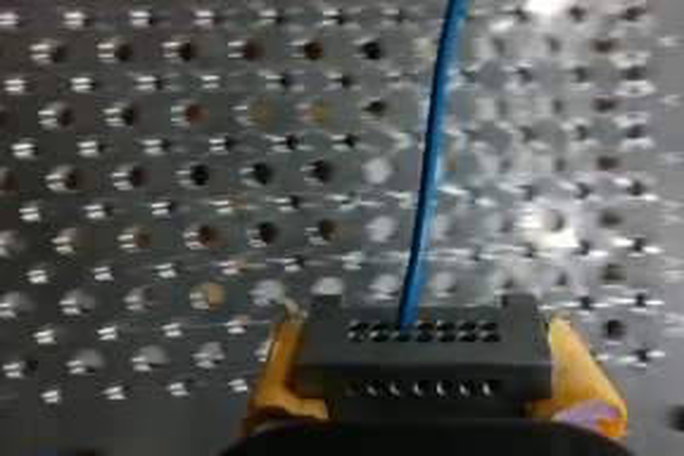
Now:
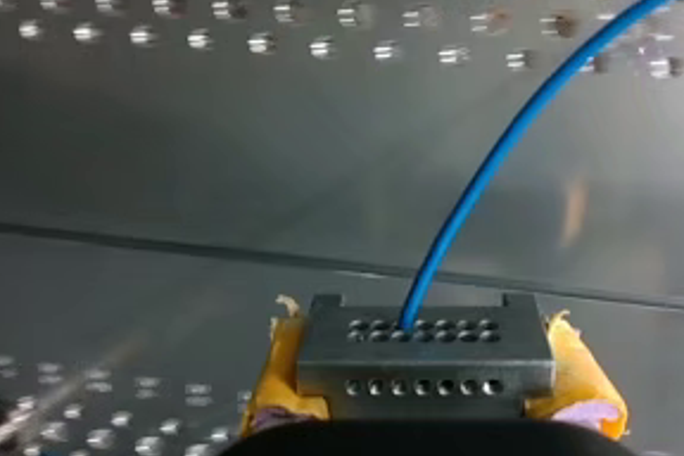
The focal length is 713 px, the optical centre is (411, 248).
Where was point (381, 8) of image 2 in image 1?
out of view
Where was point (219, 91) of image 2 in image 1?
out of view
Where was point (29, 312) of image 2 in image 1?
out of view
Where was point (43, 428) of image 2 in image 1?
out of view
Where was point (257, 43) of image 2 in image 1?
out of view
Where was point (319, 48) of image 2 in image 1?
out of view
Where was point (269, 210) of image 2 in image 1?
out of view
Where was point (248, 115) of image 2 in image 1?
out of view
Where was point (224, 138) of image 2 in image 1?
out of view
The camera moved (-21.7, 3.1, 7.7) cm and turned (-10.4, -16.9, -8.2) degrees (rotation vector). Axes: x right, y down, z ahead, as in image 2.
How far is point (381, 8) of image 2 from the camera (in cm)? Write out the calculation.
In image 1: out of view, so can't triangulate
Estimated depth ~ 21.2 cm
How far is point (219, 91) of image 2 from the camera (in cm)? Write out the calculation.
In image 1: out of view, so can't triangulate
Estimated depth ~ 22.9 cm
